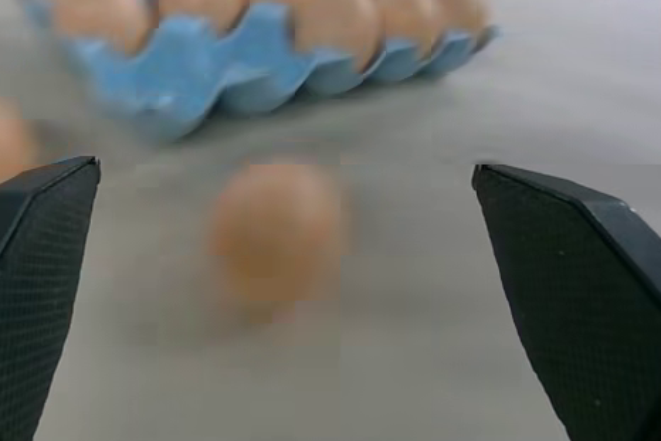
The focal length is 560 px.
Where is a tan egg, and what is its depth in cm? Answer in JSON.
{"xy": [339, 17], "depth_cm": 26.7}
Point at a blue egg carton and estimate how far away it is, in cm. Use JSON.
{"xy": [190, 71], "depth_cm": 23.2}
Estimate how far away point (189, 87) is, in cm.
22.8
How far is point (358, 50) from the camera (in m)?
0.27
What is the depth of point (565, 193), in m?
0.08
